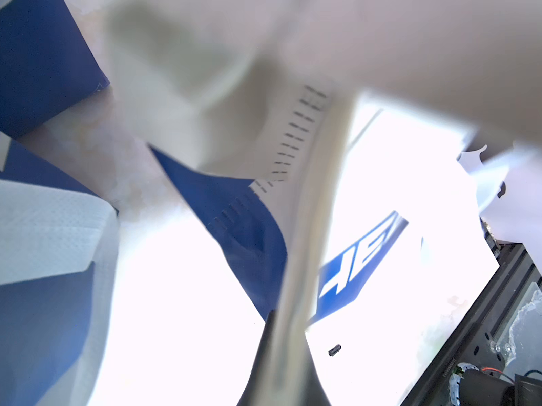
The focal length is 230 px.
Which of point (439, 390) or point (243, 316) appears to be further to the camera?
point (439, 390)

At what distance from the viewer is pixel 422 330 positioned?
340 mm

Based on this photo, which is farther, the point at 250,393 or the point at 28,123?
the point at 28,123

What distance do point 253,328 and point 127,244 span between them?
0.540ft

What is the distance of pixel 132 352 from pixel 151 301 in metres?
0.044

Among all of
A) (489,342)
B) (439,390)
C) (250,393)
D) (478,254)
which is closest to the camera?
(250,393)

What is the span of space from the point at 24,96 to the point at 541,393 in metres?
0.595

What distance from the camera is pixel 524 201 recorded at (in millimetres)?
430

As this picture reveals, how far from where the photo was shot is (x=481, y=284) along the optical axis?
1.295 ft

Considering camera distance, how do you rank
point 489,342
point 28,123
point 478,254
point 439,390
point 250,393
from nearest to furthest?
point 250,393 → point 28,123 → point 439,390 → point 489,342 → point 478,254

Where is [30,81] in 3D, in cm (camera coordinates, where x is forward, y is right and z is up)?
(19.0, -19.6, 9.3)

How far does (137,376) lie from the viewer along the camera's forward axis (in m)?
0.230

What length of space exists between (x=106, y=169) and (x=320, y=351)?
1.058 ft

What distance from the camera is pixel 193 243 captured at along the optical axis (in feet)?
0.878

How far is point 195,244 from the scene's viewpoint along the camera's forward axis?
26.8 cm

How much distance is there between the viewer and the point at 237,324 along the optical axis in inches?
10.48

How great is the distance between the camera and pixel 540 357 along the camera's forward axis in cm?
39.0

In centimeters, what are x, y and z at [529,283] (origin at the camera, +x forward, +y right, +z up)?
(42.3, 49.9, -14.5)

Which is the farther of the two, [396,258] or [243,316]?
[396,258]

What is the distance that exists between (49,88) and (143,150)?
88mm

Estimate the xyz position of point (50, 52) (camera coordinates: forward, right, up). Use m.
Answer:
(0.185, -0.177, 0.113)

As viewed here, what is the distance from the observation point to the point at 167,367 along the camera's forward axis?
0.782ft

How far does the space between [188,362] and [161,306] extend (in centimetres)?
6.1
